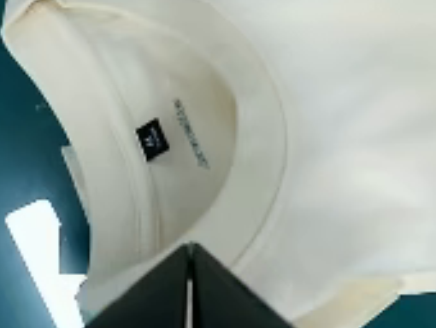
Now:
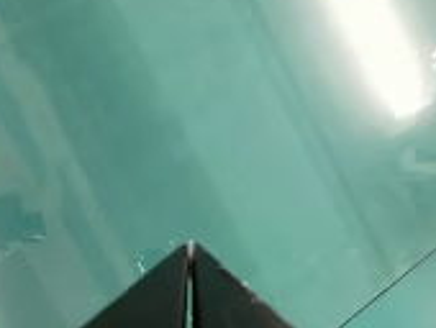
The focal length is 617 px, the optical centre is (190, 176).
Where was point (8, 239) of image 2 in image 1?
out of view
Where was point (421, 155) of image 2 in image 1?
out of view
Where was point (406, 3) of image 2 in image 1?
out of view
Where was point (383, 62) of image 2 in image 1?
out of view
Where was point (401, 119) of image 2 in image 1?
out of view
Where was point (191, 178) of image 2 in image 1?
out of view
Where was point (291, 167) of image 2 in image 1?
out of view
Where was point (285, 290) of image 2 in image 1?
out of view
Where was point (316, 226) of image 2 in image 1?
out of view
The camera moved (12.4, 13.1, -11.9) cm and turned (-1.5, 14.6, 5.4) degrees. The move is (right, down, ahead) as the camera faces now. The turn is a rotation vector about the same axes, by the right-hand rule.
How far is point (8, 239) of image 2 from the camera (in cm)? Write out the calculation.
Same point in image 1: out of view, so can't triangulate
Depth ≈ 46.5 cm
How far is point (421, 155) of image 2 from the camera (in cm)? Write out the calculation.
Same point in image 1: out of view, so can't triangulate
Depth ≈ 60.4 cm
